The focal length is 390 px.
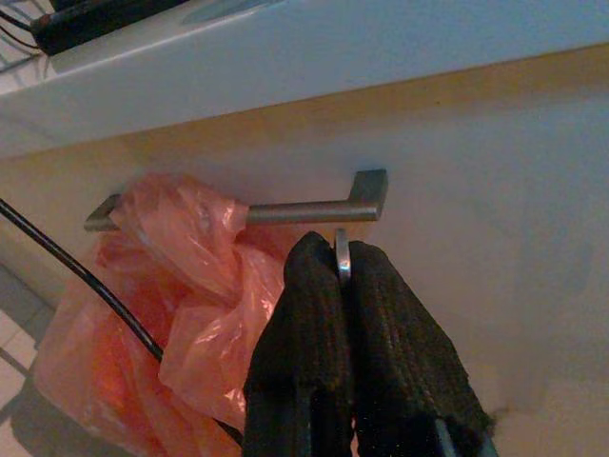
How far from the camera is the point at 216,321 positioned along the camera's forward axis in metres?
0.204

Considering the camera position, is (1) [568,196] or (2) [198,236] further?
(2) [198,236]

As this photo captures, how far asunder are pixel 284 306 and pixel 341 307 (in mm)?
10

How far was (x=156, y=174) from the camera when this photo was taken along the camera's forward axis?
226mm

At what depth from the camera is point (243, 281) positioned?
8.08 inches

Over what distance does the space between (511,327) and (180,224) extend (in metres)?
0.209

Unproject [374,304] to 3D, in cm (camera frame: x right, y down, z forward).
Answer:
(1.3, 1.3, 6.9)

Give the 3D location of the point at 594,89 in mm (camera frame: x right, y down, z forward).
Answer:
(98, -48, 128)

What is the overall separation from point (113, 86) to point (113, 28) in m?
0.284

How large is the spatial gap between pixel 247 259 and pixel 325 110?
89mm

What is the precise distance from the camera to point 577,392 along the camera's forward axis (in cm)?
26.6

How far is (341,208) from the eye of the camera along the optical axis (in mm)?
185

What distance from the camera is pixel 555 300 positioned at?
21.0cm

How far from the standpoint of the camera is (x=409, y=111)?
156mm

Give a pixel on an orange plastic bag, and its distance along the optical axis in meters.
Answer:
(163, 315), 0.244 meters

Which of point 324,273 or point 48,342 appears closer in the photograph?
point 324,273

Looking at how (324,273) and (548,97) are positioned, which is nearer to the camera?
(324,273)

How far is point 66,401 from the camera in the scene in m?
0.281
